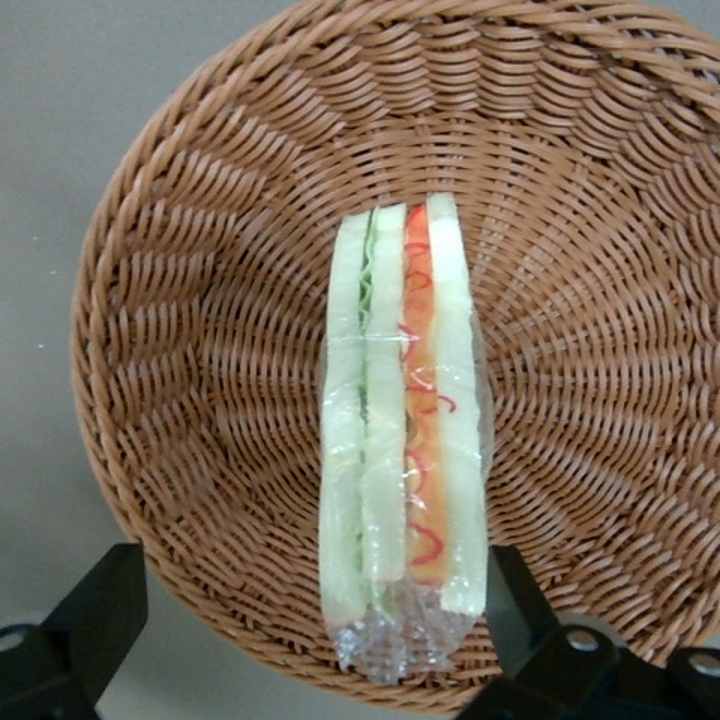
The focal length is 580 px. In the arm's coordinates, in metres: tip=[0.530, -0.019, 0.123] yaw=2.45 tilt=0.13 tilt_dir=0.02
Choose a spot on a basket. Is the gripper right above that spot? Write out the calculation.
Basket: at (180, 270)
Going straight down, the gripper lands at: (322, 548)
Offset right in the picture ≈ -0.074 m
Offset up in the picture ≈ 0.072 m
Picture right, in the arm's axes = (cos(yaw), sin(yaw)) = (cos(2.45), sin(2.45)) = (-0.770, 0.638)
Picture up, in the arm's axes = (-sin(yaw), cos(yaw)) = (-0.638, -0.770)
Move = offset right * picture right + offset up * picture up = -0.074 * (-0.770, 0.638) + 0.072 * (-0.638, -0.770) = (0.011, -0.103) m
Target = tip + move = (0.530, -0.019) + (0.011, -0.103) = (0.541, -0.122) m
Length of the move = sqrt(0.011^2 + (-0.103)^2) = 0.104 m
Lined up (within 0.02 m)? 0.104 >= 0.02, so no
